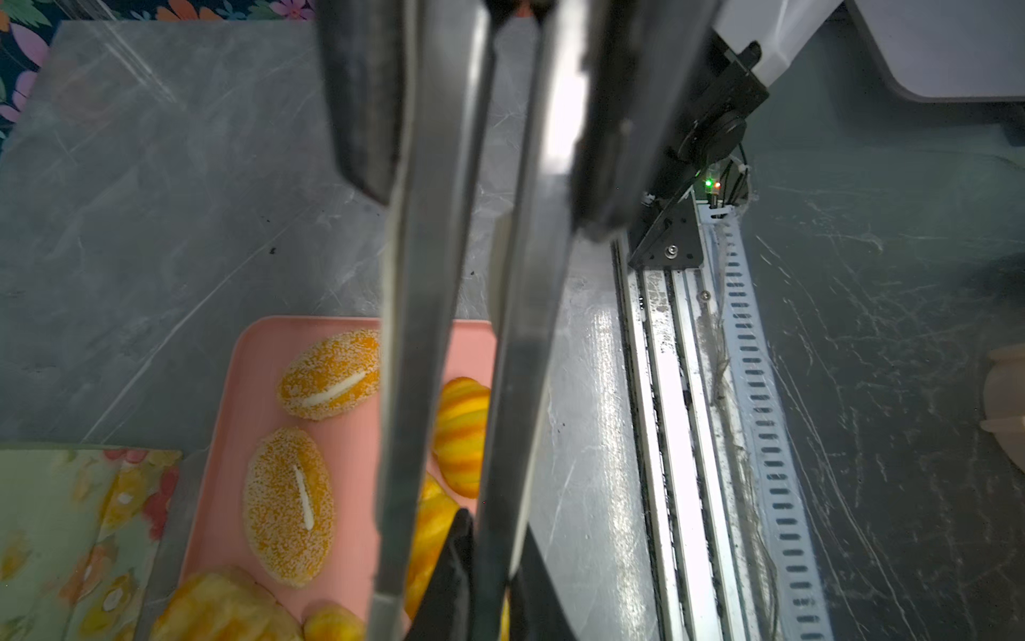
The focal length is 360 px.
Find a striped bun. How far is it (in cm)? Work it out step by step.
Location: (332, 377)
Opposite edges: (320, 341), (343, 411)
Span in pixels = sqrt((343 - 320)^2 + (411 - 341)^2) = 74 px
Real span: about 5.8 cm
Depth = focal length * real span / span in pixels = 360 * 5.8 / 74 = 28.2 cm
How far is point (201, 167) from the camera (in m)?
0.42
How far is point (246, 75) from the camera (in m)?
0.46
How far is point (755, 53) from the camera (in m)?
0.26
